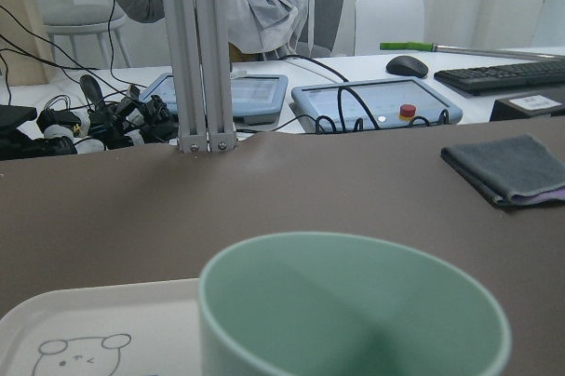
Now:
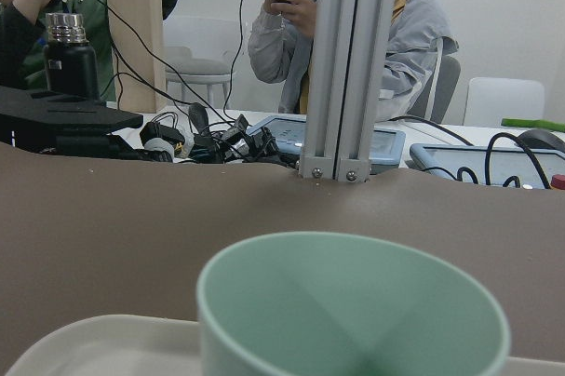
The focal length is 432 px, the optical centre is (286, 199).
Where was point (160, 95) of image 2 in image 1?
[48, 65]
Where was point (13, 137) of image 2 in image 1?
out of view
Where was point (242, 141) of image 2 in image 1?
[136, 110]
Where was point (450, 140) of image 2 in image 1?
[329, 75]
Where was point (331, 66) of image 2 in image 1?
[188, 63]
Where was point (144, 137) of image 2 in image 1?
[42, 125]
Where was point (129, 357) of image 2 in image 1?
[67, 316]
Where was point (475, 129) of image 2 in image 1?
[350, 61]
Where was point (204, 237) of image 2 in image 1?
[107, 220]
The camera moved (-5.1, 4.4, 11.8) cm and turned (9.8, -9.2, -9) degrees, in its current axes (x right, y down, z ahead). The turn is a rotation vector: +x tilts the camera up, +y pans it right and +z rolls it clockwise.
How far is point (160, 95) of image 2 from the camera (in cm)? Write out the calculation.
In image 1: (48, 65)
Lens distortion: small
With the camera's turn undone = (48, 65) rotated by (-9.8, 9.2, 9) degrees = (154, 122)
Shift in y = 122 - 95 = 27 px
Pixels from centre = 122 - 199 = -77 px
Depth = (focal length · move down - pixels from centre · move ahead) / shift = (432 · 4.4 - (-77) · 11.8) / 27 = (1900.8 - (-908.6)) / 27 = 2809.4 / 27 = 104.1 cm
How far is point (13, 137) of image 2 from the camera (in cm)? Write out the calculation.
In image 1: out of view, so can't triangulate
Estimated depth ≈ 48.3 cm
